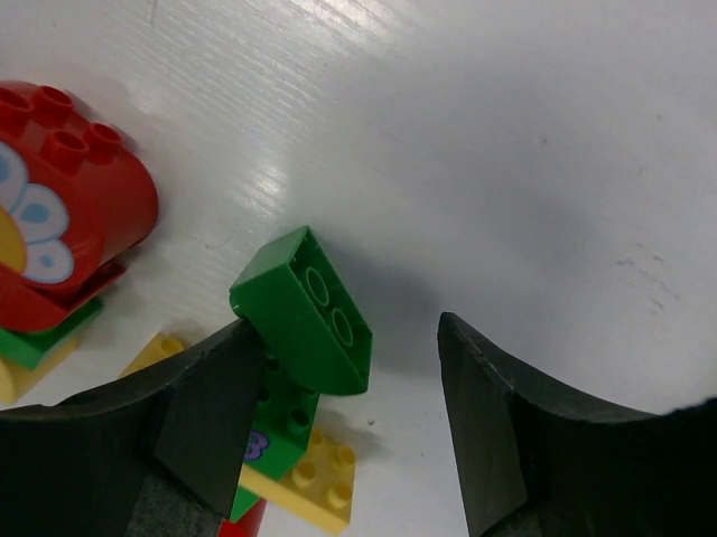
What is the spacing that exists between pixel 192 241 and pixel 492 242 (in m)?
0.10

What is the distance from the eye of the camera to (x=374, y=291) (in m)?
0.15

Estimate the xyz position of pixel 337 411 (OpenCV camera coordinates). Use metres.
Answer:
(-0.012, 0.058, 0.175)

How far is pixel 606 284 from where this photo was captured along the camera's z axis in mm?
146

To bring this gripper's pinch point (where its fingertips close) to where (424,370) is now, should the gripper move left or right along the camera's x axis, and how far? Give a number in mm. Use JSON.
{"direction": "right", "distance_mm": 26}

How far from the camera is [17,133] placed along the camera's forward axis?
4.21 inches

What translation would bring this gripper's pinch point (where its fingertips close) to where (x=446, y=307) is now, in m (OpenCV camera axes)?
(0.033, -0.004, 0.004)

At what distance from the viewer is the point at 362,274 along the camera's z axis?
150 mm

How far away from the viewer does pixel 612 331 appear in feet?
0.50

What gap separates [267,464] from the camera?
0.15 m

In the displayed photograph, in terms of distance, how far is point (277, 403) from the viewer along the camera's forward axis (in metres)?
0.14

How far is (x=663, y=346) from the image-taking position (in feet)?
0.51

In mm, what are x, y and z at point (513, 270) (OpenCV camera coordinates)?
(49, 1, 146)

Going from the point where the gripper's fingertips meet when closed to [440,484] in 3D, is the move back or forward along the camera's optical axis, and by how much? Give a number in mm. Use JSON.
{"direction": "forward", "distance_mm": 40}

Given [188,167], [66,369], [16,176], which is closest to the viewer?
[16,176]

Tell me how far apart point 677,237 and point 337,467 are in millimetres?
144

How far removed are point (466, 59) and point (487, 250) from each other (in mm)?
58

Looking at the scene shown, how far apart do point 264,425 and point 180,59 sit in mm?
113

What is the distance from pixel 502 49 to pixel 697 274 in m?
0.10

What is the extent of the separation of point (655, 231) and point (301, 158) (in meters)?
0.11

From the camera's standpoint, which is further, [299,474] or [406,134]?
[299,474]

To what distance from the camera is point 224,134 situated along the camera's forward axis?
13.3cm

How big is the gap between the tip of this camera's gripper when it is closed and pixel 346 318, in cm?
0.3

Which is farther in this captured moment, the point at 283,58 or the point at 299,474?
the point at 299,474

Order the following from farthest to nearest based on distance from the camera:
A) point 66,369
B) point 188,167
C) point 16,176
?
1. point 66,369
2. point 188,167
3. point 16,176

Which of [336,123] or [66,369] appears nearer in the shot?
[336,123]

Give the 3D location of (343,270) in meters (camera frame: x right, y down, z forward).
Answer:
(-0.008, 0.001, 0.149)
